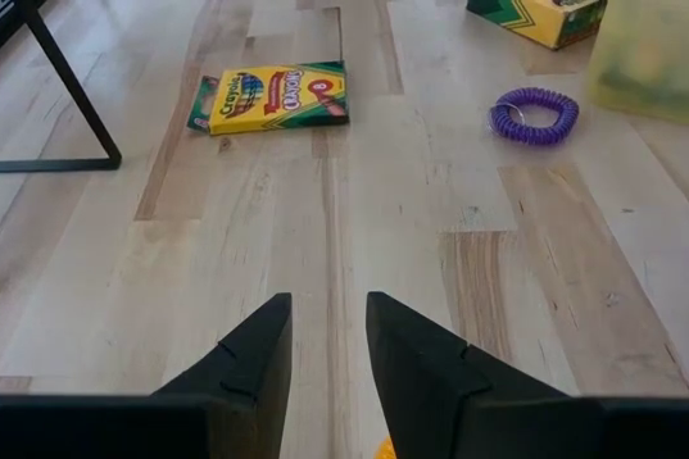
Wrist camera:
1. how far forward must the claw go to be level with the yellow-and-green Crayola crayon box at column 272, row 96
22.0 centimetres
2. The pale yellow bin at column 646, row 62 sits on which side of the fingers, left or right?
right
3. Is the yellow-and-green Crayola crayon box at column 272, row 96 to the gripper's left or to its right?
left
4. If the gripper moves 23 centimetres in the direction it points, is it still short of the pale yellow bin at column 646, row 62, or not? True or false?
false
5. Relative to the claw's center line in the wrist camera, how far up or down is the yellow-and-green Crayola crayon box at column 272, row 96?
4.7 centimetres up
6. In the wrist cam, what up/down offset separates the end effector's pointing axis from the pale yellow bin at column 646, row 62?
6.8 centimetres up
